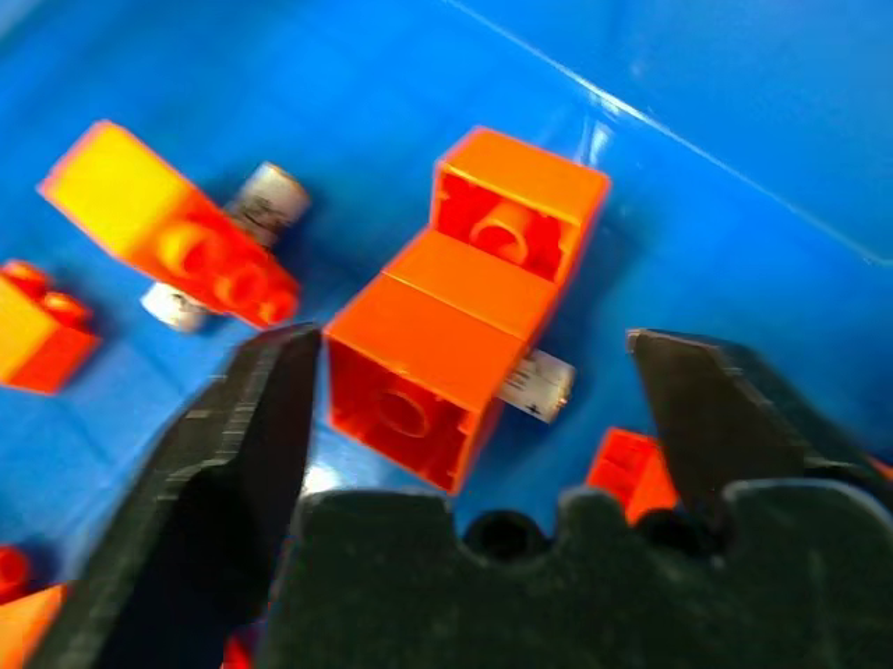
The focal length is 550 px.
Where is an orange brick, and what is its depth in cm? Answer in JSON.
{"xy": [141, 209], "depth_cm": 8.8}
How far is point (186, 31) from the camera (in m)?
0.17
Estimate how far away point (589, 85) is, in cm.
14.3
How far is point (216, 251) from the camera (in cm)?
9.7
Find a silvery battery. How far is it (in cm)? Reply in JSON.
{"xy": [537, 386], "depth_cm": 11.7}
